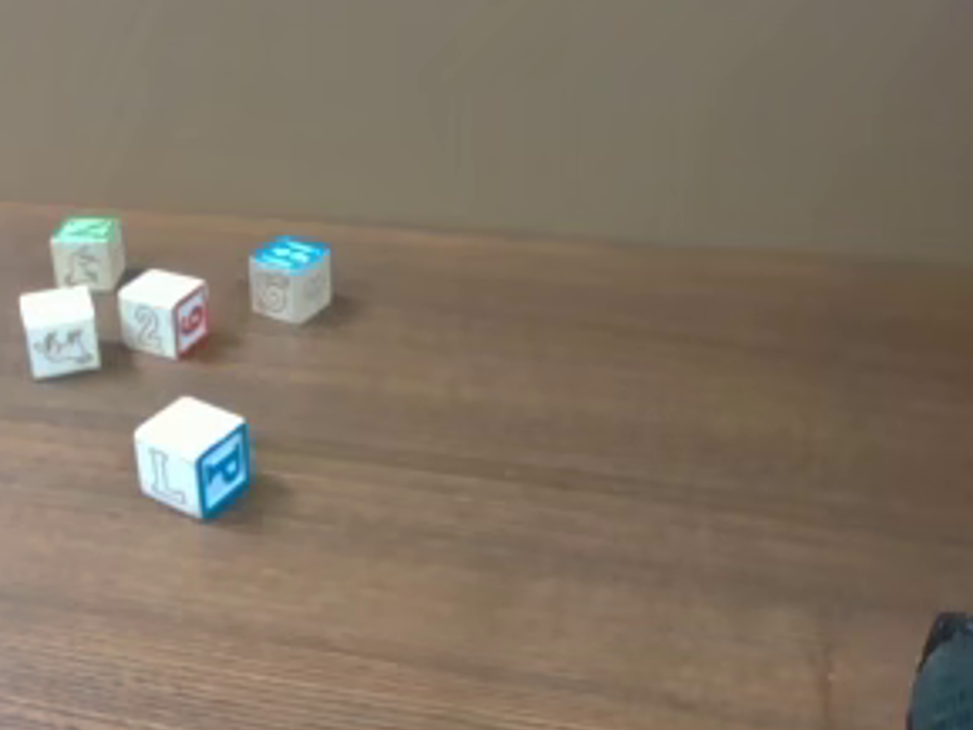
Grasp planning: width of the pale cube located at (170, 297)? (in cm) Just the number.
3.9
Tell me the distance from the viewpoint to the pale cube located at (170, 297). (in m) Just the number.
0.503
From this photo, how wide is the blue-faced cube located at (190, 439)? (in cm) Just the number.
4.1
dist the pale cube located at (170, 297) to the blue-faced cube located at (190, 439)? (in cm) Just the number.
11.8
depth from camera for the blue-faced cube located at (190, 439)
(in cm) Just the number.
39.9
